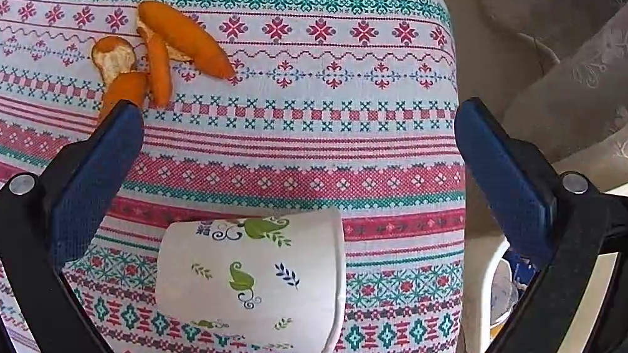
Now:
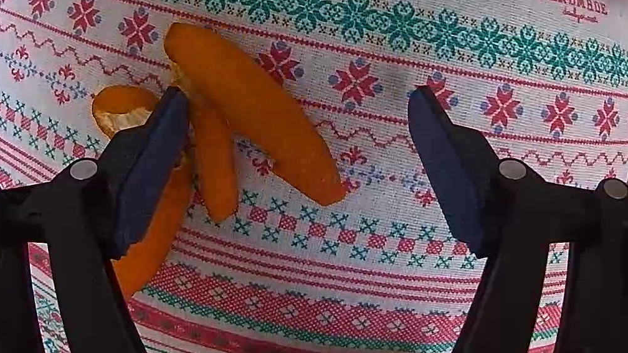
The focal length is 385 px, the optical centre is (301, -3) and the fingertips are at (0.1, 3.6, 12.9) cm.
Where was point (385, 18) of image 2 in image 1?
out of view
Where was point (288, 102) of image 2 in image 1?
[201, 33]
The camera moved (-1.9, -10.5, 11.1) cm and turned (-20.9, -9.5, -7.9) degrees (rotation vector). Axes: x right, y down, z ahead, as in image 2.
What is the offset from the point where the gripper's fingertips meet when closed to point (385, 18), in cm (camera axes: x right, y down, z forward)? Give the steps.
In image 1: out of view, so can't triangulate
Estimated depth ≈ 13.6 cm
Right of the camera = (x - centre x) · depth / focal length = (385 - 301) · 13.6 / 385 = 3.0 cm
Down from the camera = (y - centre y) · depth / focal length = (18 - (-3)) · 13.6 / 385 = 0.7 cm
From the fingertips = (right, down, depth) - fingertips = (3.0, 0.7, 13.6) - (0.1, 3.6, 12.9) = (2.9, -2.9, 0.7) cm
If I closed now, would that point be between the fingertips? no
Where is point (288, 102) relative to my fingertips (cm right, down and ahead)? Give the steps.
In image 1: (201, 33)
Lens distortion: small
With the camera's turn undone = (201, 33) rotated by (20.9, 9.5, 7.9) degrees = (271, -119)
Parallax in y = -119 - 102 = -221 px
Pixels from centre = -119 - (-3) = -116 px
Depth = (focal length · move down - pixels from centre · move ahead) / parallax = (385 · (-10.5) - (-116) · 11.1) / (-221) = (-4042.5 - (-1287.6)) / (-221) = -2754.9 / (-221) = 12.5 cm
Right of the camera = (x - centre x) · depth / focal length = (288 - 301) · 12.5 / 385 = -0.4 cm
Down from the camera = (y - centre y) · depth / focal length = (102 - (-3)) · 12.5 / 385 = 3.4 cm
From the fingertips = (right, down, depth) - fingertips = (-0.4, 3.4, 12.5) - (0.1, 3.6, 12.9) = (-0.5, -0.2, -0.4) cm
If I closed now, would that point be between the fingertips? yes
